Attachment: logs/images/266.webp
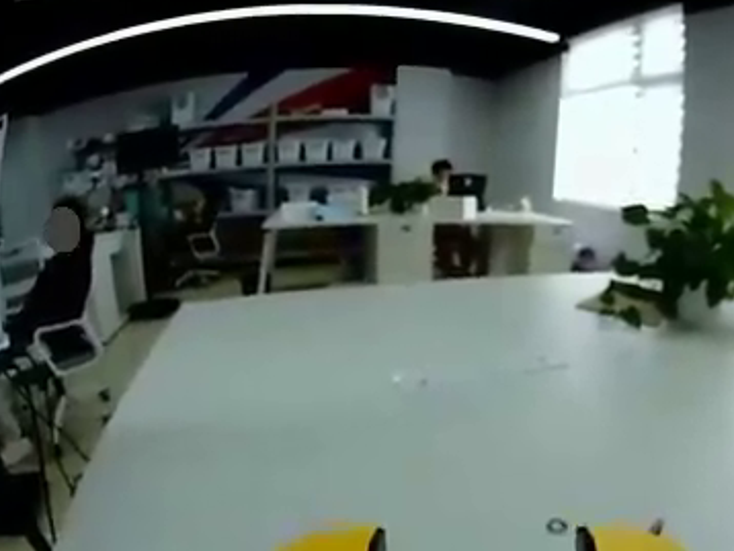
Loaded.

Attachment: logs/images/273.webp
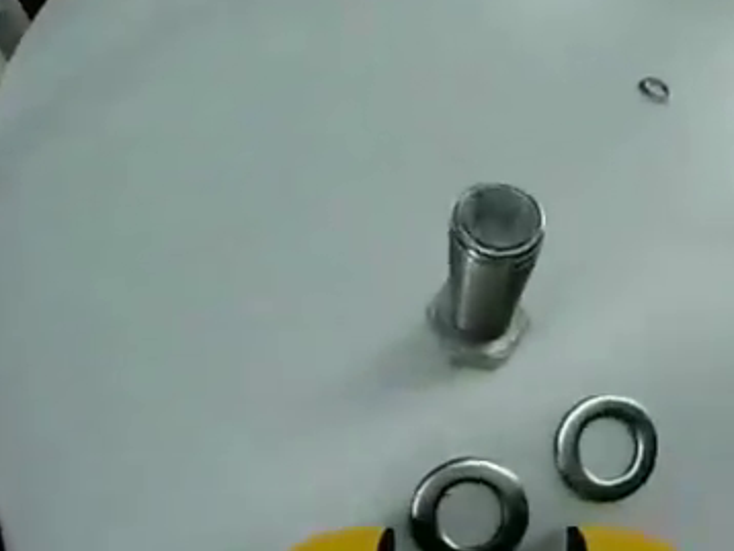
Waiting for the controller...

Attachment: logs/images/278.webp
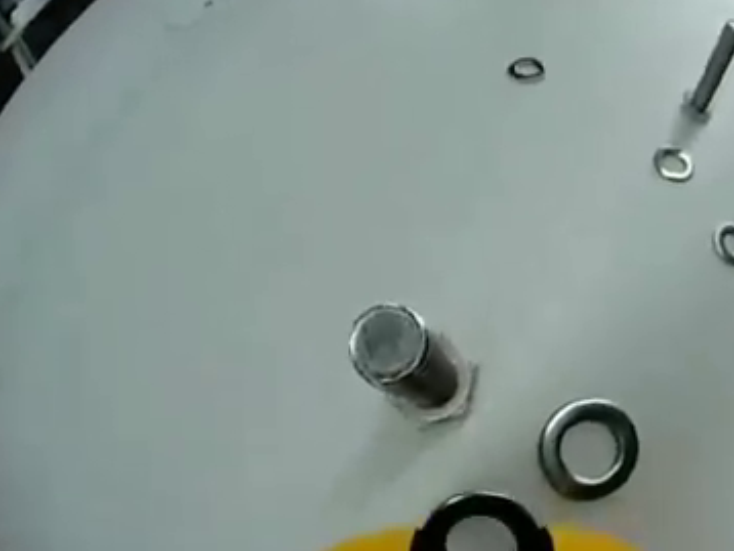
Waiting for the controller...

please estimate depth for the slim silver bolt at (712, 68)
13.5cm
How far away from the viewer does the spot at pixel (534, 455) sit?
13.4cm
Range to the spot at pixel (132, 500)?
18.1cm
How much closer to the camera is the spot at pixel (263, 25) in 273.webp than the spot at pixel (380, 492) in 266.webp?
15.4cm
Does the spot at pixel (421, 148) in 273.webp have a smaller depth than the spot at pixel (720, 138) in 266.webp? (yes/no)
yes
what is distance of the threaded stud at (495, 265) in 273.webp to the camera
8.4cm
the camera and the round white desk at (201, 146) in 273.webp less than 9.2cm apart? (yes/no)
no
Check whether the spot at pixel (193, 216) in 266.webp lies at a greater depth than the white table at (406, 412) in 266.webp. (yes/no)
yes
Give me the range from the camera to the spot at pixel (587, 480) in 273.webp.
11.4cm
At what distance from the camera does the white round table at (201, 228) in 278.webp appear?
22.3cm
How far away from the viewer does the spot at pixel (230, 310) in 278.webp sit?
19.7cm
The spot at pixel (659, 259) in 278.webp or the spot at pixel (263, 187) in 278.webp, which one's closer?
the spot at pixel (659, 259) in 278.webp
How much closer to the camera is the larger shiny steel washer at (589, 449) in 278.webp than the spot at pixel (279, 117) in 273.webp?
7.4cm
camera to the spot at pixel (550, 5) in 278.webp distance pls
21.9cm
